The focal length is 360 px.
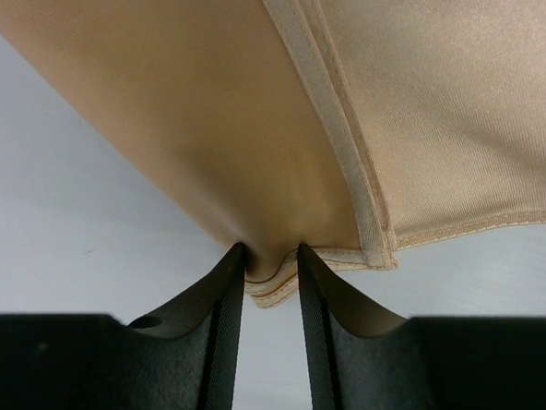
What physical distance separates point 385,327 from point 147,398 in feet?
0.15

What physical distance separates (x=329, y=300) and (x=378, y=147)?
4.8 cm

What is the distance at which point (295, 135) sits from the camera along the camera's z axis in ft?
0.36

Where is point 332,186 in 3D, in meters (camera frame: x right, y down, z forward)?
(0.020, -0.006, 0.120)

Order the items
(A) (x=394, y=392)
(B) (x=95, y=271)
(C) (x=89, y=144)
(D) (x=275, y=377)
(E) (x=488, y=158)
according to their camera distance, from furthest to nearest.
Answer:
1. (D) (x=275, y=377)
2. (B) (x=95, y=271)
3. (C) (x=89, y=144)
4. (E) (x=488, y=158)
5. (A) (x=394, y=392)

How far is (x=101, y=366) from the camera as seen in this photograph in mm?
34

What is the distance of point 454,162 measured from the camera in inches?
4.20

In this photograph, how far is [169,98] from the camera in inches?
4.22

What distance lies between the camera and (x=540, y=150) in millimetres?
99

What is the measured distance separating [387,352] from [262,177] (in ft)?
0.27

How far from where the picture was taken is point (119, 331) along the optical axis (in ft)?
0.12

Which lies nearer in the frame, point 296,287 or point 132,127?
point 132,127

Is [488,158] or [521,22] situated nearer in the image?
[521,22]

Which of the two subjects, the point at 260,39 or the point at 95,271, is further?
the point at 95,271

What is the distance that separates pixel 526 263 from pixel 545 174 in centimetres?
4.8

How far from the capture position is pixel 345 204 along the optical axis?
0.12 metres

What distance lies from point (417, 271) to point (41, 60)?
0.503 ft

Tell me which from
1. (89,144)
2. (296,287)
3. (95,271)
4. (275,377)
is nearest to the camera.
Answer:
(89,144)

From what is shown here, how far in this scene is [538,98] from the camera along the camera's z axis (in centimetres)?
9.0

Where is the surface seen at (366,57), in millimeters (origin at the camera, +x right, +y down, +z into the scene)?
(24, -37, 91)

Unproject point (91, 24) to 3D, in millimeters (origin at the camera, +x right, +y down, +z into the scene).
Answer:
(-47, -47, 95)

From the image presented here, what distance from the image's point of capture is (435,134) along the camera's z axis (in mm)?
102

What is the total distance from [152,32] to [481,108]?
88mm
